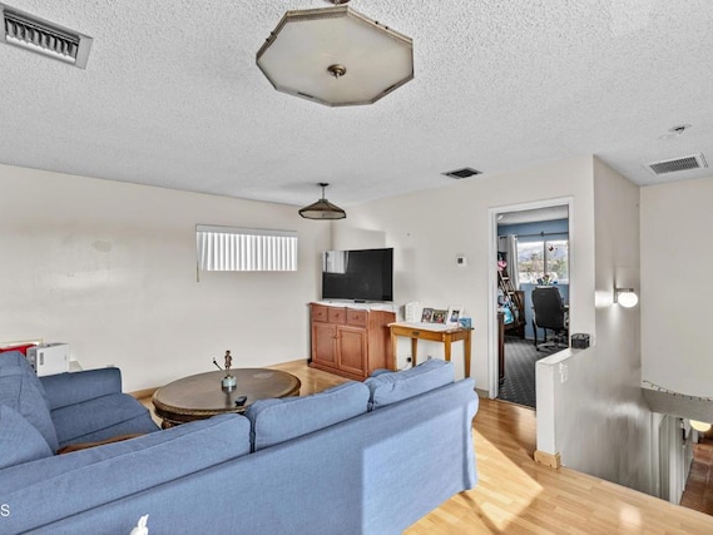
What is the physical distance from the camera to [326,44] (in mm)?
1265

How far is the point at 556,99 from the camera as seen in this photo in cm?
226

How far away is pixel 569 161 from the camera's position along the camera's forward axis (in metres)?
3.46

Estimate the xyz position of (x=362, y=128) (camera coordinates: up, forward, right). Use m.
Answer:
(1.00, 2.70, 0.05)

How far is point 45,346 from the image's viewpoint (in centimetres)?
335

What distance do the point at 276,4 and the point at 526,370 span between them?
17.0ft

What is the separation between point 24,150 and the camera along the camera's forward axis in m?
3.12

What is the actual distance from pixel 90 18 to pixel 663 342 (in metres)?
5.83

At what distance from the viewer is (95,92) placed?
2120 millimetres

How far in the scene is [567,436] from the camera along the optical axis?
2.84 meters

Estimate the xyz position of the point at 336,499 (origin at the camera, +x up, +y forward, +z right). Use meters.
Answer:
(-0.97, 1.58, -0.08)

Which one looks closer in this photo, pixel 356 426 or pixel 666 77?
pixel 356 426

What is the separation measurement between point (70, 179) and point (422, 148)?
3.55m

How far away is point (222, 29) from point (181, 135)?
1425 millimetres

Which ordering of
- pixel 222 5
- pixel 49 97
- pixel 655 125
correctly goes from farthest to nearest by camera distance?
pixel 655 125, pixel 49 97, pixel 222 5

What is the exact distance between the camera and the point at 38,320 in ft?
12.0

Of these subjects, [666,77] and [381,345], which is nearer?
[666,77]

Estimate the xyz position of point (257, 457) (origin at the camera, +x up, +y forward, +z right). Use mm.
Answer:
(-690, 1367, -359)

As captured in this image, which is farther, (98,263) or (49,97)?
(98,263)

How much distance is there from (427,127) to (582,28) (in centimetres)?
117

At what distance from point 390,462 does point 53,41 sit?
2.44 metres

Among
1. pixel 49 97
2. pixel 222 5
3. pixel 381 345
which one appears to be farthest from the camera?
pixel 381 345

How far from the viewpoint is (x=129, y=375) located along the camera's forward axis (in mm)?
4153
